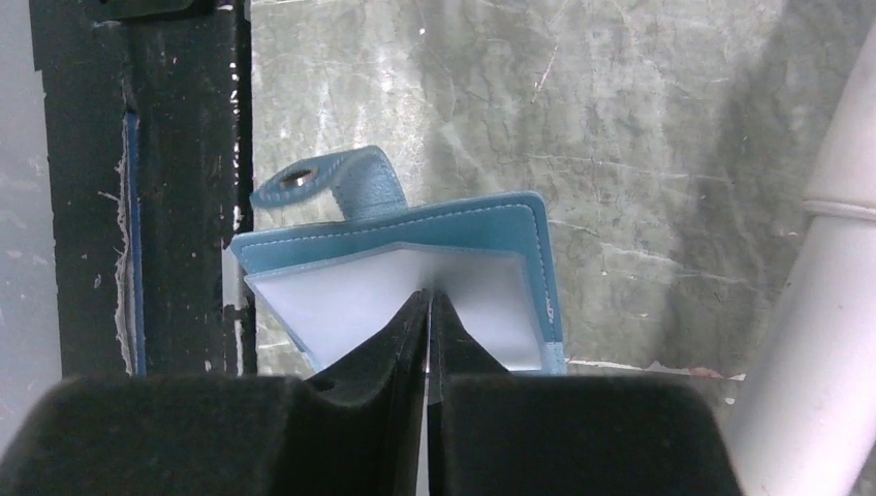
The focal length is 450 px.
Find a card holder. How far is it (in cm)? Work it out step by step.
Pixel: (458, 247)
Edge pixels: (236, 257), (551, 261)
Apparent size = √((551 − 236)² + (261 − 257)²) = 315 px
Real size ≈ 10.4 cm
Distance from the camera = focal length × real size ÷ apparent size = 450 × 10.4 ÷ 315 = 14.9 cm
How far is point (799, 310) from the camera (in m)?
0.100
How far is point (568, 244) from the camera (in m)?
0.163
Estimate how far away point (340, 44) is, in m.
0.185
